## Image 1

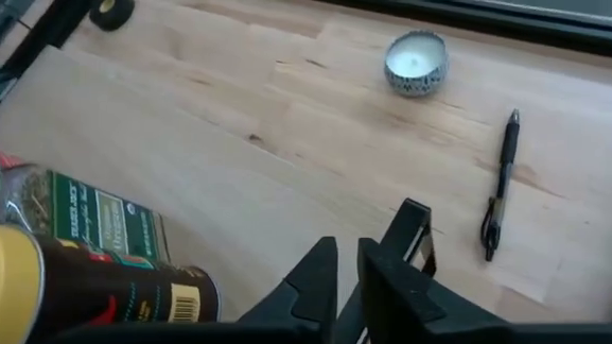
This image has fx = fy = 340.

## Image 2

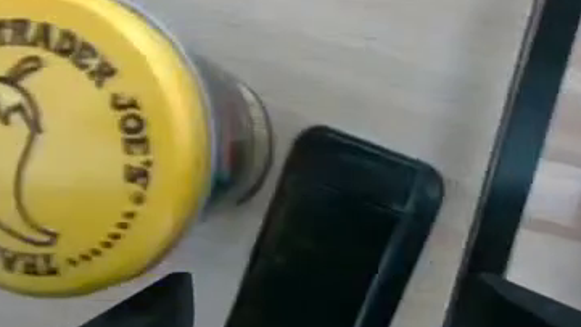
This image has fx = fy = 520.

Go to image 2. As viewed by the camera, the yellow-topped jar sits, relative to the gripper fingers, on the left.
